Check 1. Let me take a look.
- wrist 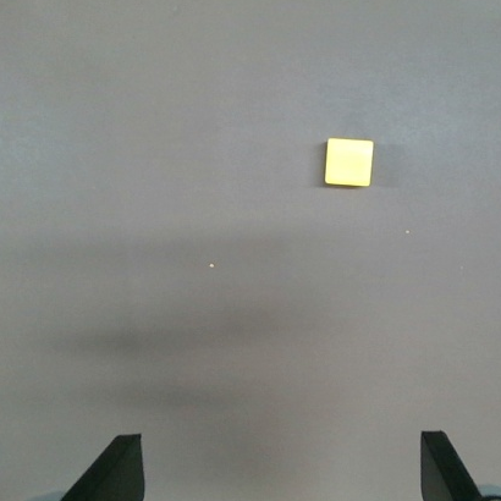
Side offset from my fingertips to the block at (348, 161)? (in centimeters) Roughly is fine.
right: 5 cm
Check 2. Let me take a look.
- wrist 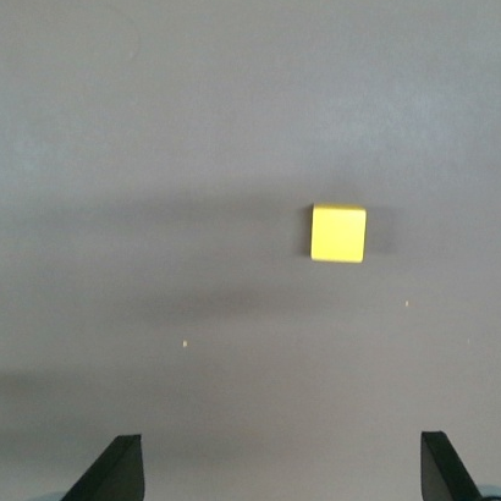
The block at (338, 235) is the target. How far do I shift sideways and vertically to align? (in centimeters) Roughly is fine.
right: 4 cm and up: 6 cm
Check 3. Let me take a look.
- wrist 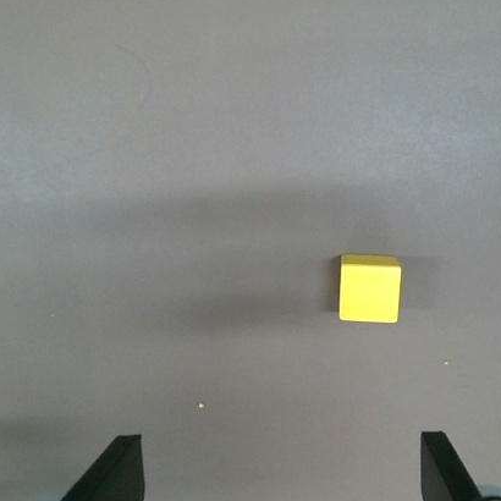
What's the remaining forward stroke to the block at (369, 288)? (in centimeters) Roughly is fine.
24 cm
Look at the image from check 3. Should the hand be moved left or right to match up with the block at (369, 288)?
right
